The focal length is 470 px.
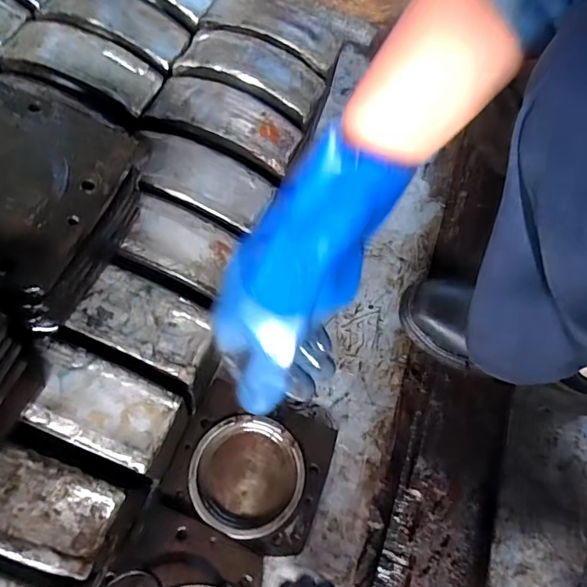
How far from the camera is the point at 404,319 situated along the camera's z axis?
545mm

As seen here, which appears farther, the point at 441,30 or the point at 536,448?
the point at 536,448

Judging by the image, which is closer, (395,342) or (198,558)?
(198,558)

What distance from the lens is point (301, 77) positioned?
50.7 centimetres

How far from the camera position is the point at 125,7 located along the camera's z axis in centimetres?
51.3

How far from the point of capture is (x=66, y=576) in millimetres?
313

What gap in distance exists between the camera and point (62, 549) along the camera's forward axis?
315mm

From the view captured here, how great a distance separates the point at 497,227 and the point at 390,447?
12.85 inches

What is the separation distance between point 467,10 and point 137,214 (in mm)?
289

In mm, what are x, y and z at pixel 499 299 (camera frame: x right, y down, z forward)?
(148, 5, 339)

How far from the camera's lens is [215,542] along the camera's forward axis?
18.01 inches

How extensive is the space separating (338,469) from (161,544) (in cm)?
19.2

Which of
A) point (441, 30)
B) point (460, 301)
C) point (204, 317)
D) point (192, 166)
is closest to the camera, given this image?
point (441, 30)

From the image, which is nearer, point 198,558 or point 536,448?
point 198,558

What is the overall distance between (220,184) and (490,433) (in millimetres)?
399

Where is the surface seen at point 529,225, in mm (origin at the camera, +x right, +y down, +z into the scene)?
(145, -42, 288)

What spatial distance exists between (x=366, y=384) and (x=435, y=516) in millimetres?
153

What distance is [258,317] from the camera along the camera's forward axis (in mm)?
303

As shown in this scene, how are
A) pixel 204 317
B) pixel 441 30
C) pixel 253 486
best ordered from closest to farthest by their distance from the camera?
pixel 441 30
pixel 204 317
pixel 253 486

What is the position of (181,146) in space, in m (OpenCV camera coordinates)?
(-0.105, -0.139, 0.442)

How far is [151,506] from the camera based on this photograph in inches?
18.26

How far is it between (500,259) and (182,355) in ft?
0.81

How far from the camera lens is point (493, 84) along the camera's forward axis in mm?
288
